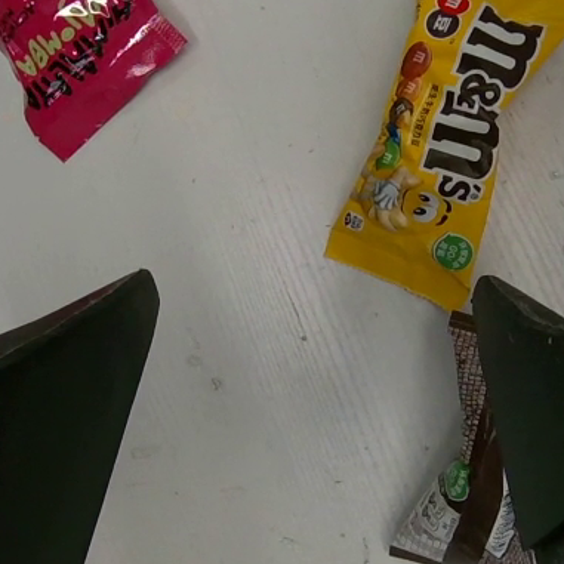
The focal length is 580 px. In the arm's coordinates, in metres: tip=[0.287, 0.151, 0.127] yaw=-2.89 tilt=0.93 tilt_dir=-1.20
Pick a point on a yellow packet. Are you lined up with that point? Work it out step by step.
Yellow packet: pixel (412, 224)
Where the gripper would land if lowered vertically: (361, 270)
Error right in the image ≈ 0.022 m
Error up in the image ≈ 0.019 m
Image right, in the arm's axes = (cos(yaw), sin(yaw)) = (cos(-2.89), sin(-2.89)) = (-0.969, -0.249)
Image up, in the arm's axes = (-sin(yaw), cos(yaw)) = (0.249, -0.969)
Move = error right × image right + error up × image up = 0.022 × (-0.969, -0.249) + 0.019 × (0.249, -0.969) = (-0.017, -0.024) m
Target = tip + move = (0.287, 0.151) + (-0.017, -0.024) = (0.270, 0.127) m
Length of the move = √((-0.017)² + (-0.024)²) = 0.029 m
Lined up (within 0.02 m)? 0.029 ≥ 0.02, so no
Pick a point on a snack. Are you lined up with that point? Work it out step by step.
Snack: pixel (82, 34)
Where the gripper would land if lowered vertically: (361, 270)
Error right in the image ≈ -0.130 m
Error up in the image ≈ 0.108 m
Image right, in the arm's axes = (cos(yaw), sin(yaw)) = (cos(-2.89), sin(-2.89)) = (-0.969, -0.249)
Image up, in the arm's axes = (-sin(yaw), cos(yaw)) = (0.249, -0.969)
Move = error right × image right + error up × image up = -0.130 × (-0.969, -0.249) + 0.108 × (0.249, -0.969) = (0.153, -0.072) m
Target = tip + move = (0.287, 0.151) + (0.153, -0.072) = (0.440, 0.079) m
Length of the move = √(0.153² + (-0.072)²) = 0.169 m
Lined up (within 0.02 m)? 0.169 ≥ 0.02, so no
